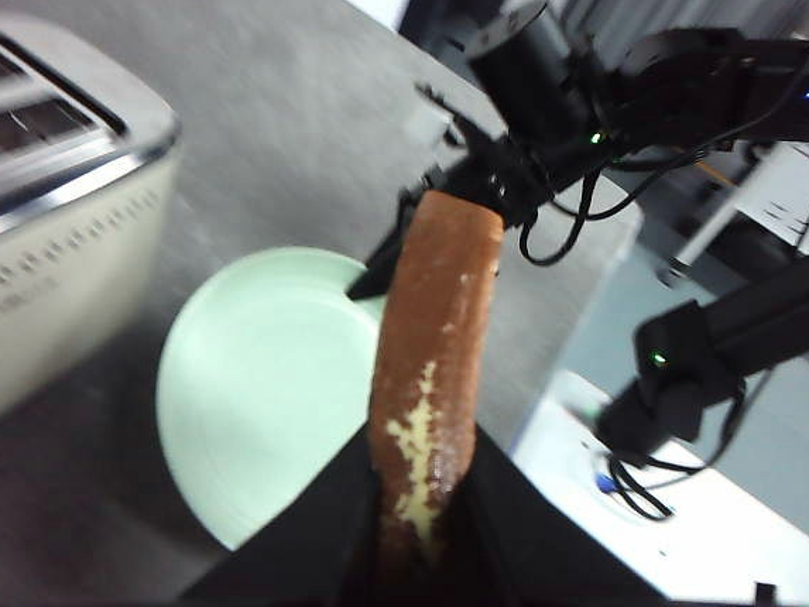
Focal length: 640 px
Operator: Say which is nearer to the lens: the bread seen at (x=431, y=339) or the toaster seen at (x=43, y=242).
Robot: Pretty sure it's the bread.
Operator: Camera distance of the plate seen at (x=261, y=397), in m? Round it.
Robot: I'd estimate 0.41 metres.
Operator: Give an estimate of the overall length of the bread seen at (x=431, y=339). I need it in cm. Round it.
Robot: It's 5 centimetres long.
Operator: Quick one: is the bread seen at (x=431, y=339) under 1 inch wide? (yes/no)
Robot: Yes.
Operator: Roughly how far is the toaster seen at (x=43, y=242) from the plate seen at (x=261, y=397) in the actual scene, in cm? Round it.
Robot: The distance is about 16 centimetres.
